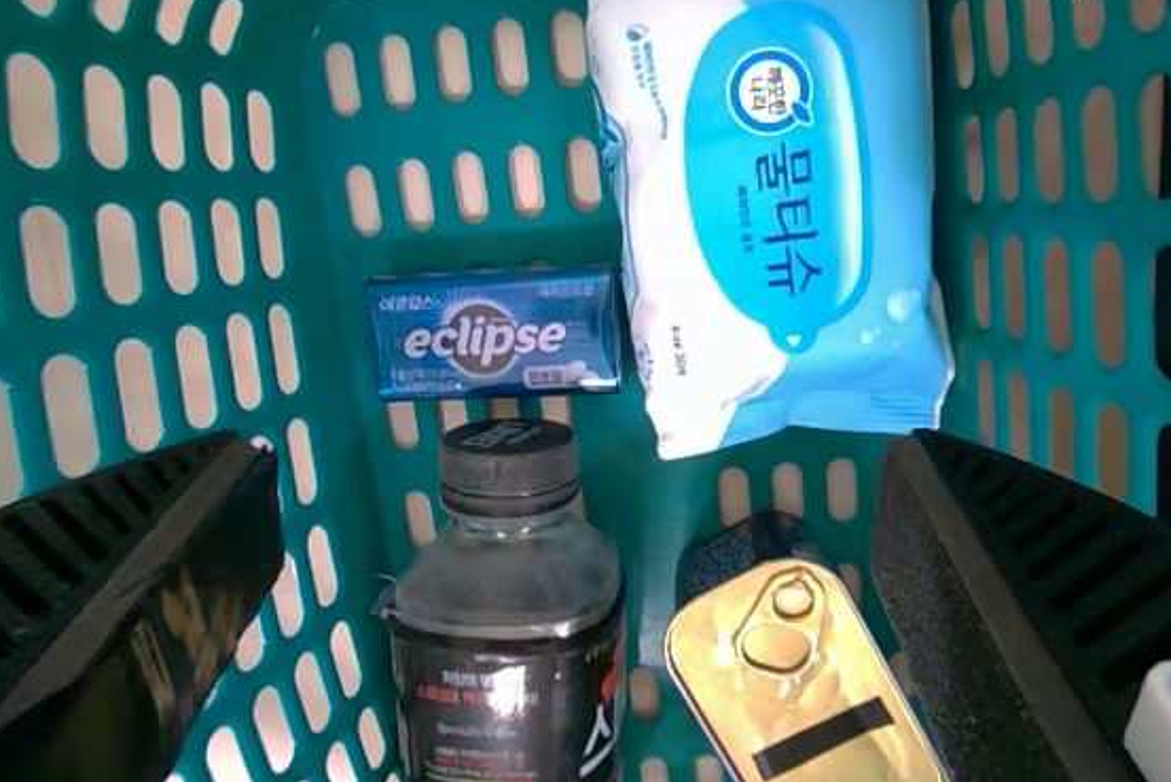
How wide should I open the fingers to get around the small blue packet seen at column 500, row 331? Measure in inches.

1.5 in

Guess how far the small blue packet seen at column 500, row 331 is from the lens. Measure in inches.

9.7 in

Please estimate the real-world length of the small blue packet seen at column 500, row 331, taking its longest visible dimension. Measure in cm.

7.5 cm

